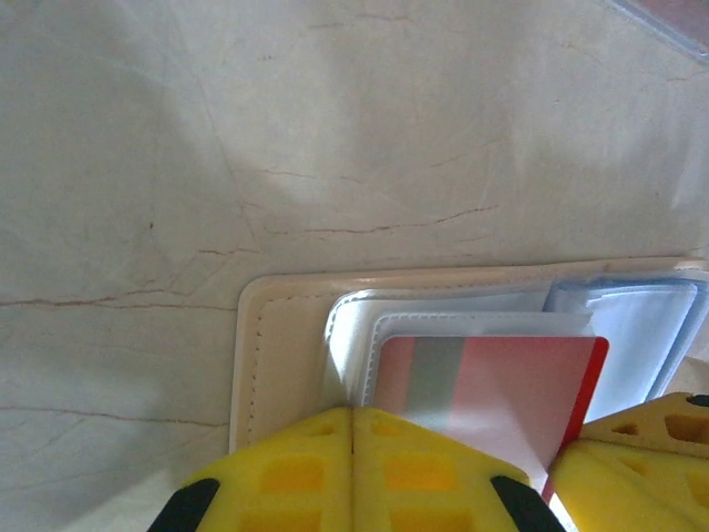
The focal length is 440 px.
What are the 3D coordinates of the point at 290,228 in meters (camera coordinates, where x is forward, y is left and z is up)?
(0.073, 0.010, 0.006)

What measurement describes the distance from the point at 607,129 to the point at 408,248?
5.8 cm

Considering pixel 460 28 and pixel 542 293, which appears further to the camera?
pixel 542 293

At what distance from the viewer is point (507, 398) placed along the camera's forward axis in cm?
9.7

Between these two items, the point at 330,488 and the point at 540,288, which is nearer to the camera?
the point at 330,488

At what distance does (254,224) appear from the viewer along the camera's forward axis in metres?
0.07

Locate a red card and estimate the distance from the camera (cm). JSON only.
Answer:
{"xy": [487, 384], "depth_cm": 9.5}

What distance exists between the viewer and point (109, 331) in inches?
2.57

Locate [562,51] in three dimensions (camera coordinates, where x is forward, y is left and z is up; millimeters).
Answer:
(85, -42, 43)

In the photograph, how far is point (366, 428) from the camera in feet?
0.26

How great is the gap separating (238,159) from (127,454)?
0.179 feet

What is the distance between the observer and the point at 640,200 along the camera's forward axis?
11.9cm

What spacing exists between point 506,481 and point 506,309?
49 millimetres

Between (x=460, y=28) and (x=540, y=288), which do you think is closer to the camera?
(x=460, y=28)

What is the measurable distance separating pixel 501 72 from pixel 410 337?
54 mm

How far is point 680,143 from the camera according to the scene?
117 mm

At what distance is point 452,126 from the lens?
80 mm

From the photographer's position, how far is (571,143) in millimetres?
97
